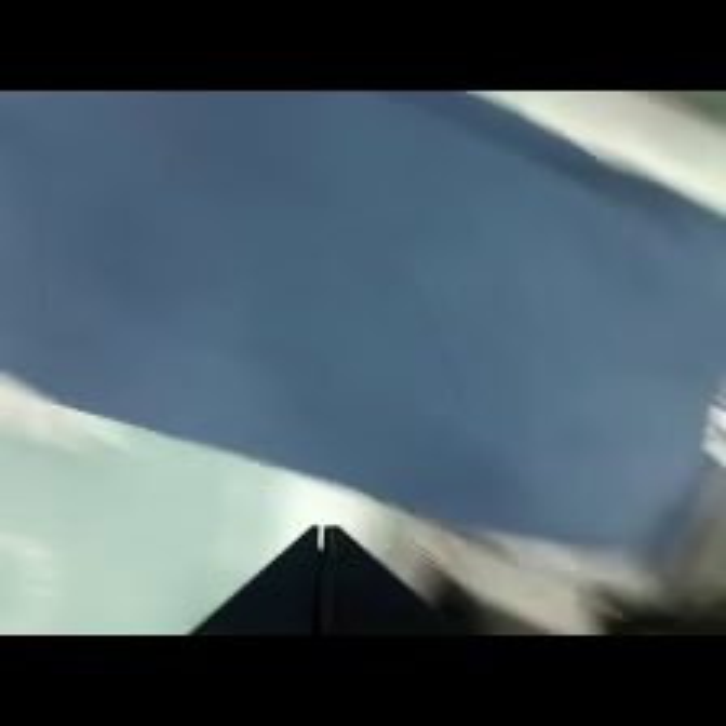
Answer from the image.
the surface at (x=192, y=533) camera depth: 17.1 in
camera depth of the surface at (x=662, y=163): 12.2 in
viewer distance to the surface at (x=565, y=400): 13.9 in
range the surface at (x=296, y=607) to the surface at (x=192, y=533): 11.9 in
